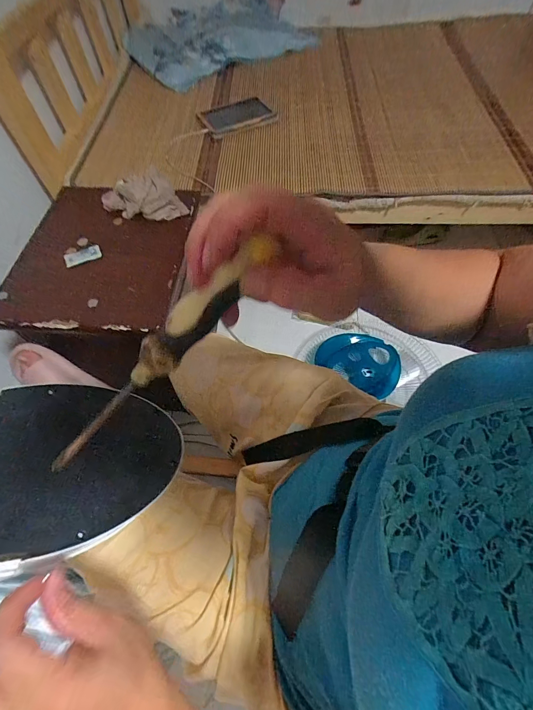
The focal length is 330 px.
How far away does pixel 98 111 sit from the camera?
1.112 metres

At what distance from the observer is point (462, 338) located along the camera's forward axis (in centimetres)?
33.7

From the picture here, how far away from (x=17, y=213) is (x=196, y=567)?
96.3 cm

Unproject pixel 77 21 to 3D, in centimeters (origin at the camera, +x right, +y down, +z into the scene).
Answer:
(-59.1, -104.5, 104.6)

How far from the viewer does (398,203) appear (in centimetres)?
89.4

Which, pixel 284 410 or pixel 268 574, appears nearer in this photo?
pixel 268 574

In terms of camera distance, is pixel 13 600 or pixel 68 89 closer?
pixel 13 600

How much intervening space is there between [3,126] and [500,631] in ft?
3.946

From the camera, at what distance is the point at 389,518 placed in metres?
0.202

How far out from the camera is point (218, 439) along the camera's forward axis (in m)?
0.569

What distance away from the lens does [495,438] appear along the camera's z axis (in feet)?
0.640

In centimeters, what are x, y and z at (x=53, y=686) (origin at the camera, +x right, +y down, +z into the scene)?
(-11.3, 17.7, 17.8)

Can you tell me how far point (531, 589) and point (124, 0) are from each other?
1895 mm

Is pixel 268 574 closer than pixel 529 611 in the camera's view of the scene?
No

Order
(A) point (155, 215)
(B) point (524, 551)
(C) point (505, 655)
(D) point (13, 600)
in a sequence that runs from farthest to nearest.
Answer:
(A) point (155, 215) → (D) point (13, 600) → (B) point (524, 551) → (C) point (505, 655)

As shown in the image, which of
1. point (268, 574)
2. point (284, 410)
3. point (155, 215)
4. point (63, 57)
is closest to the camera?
point (268, 574)

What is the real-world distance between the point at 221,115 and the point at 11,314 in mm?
757

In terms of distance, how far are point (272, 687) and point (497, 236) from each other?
1.382 m

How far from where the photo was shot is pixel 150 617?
0.997 ft

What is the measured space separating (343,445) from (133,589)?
242 mm

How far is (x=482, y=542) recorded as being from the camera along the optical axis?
0.551ft

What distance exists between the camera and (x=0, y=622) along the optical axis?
0.619ft

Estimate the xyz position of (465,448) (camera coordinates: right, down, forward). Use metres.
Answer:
(0.120, 0.057, 0.202)
